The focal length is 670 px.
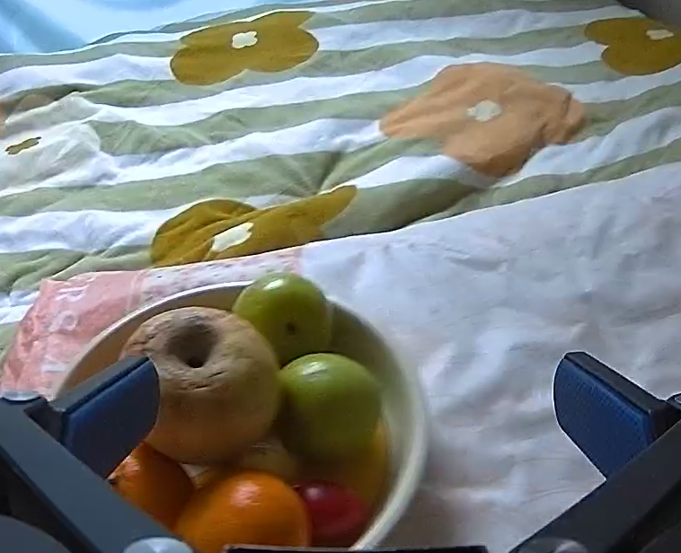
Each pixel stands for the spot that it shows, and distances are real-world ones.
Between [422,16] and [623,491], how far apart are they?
1.176 metres

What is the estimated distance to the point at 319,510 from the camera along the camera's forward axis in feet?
0.910

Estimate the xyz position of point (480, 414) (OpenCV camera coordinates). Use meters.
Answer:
(0.072, 0.072, 0.339)

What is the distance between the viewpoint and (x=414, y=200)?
0.766m

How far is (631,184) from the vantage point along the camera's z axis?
18.97 inches

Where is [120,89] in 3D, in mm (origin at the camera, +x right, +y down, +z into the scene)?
(-369, -306, 1045)

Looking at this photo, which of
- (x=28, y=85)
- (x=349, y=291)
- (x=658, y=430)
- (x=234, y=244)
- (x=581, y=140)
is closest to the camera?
(x=658, y=430)

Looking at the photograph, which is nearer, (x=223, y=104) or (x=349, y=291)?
(x=349, y=291)

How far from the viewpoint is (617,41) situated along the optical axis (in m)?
1.030

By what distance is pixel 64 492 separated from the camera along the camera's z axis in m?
0.076

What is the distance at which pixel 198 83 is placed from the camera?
1050mm

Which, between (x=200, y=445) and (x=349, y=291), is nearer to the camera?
(x=200, y=445)

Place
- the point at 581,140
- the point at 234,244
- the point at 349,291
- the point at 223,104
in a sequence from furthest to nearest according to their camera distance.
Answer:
the point at 223,104
the point at 581,140
the point at 234,244
the point at 349,291

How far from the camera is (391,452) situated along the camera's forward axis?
31.5 cm

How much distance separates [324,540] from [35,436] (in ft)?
0.677

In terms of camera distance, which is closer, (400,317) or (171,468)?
(171,468)

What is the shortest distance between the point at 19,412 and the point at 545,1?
4.335 ft

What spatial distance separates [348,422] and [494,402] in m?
0.088

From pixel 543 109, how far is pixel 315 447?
2.392ft

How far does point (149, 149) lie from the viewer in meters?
0.933

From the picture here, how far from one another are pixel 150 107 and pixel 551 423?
0.868 m

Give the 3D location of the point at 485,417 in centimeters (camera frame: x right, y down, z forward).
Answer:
(7.4, 7.4, 33.7)

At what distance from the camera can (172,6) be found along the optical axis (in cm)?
147.8
